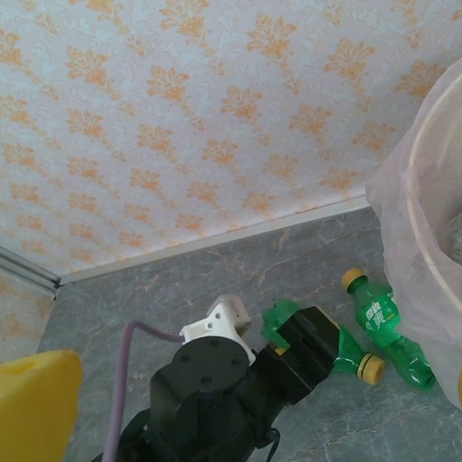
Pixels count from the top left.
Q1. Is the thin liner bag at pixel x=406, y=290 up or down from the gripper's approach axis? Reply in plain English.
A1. In gripper coordinates, pointing straight at the thin liner bag at pixel x=406, y=290 requires the gripper to move down.

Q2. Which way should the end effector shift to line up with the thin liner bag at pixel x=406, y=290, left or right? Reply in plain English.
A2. With the gripper as reference, the thin liner bag at pixel x=406, y=290 sits to the right.

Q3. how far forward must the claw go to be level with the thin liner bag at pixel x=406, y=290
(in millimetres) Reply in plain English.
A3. Measured along the approach axis, the fingertips are short of the thin liner bag at pixel x=406, y=290 by 93 millimetres.

